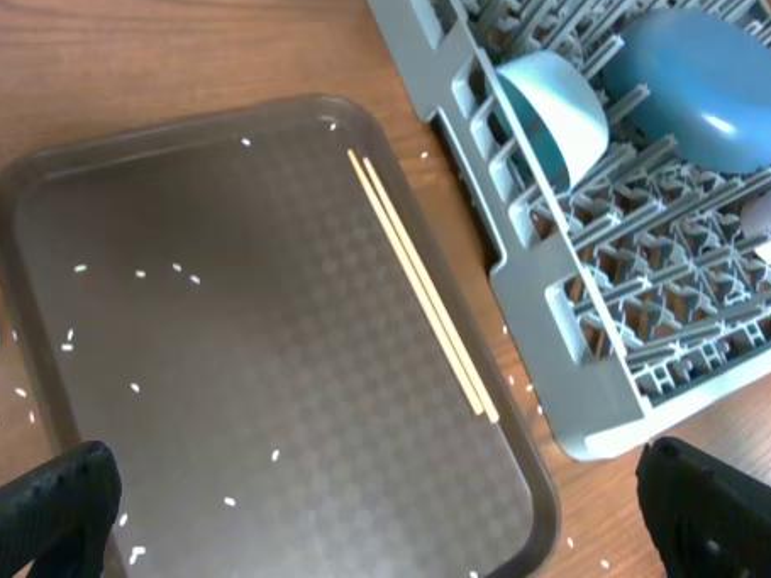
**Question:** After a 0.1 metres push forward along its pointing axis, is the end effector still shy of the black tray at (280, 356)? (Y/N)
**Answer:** Y

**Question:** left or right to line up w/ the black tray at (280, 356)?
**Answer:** left

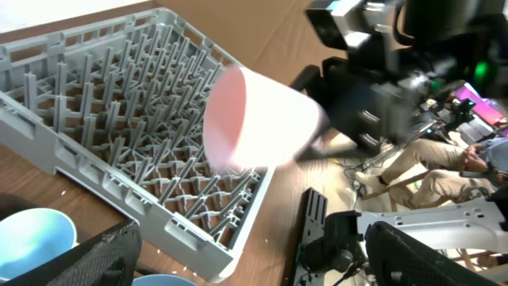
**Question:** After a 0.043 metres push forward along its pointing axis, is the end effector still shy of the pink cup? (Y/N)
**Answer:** Y

